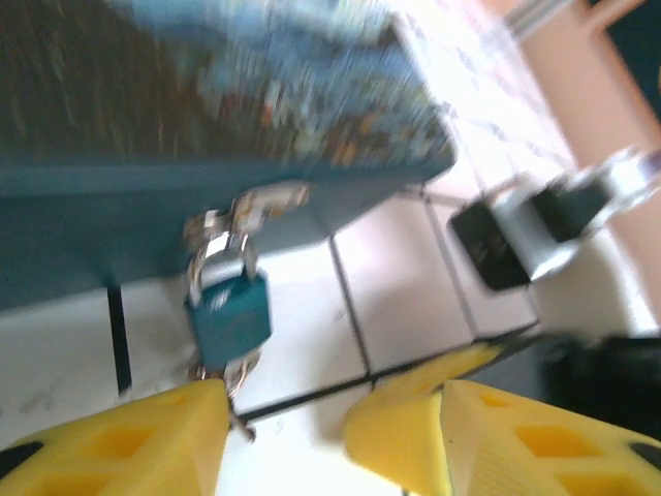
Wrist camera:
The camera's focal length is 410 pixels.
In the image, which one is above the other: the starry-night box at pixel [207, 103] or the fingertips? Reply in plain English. The starry-night box at pixel [207, 103] appears above the fingertips in the image.
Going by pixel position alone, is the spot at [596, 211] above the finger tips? Yes.
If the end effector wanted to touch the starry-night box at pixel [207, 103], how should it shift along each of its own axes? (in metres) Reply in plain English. Move the gripper 0.026 m left, 0.062 m up and 0.017 m forward.
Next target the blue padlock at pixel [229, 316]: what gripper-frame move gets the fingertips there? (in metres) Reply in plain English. 0.030 m left, 0.003 m up and 0.028 m forward, gripper frame.
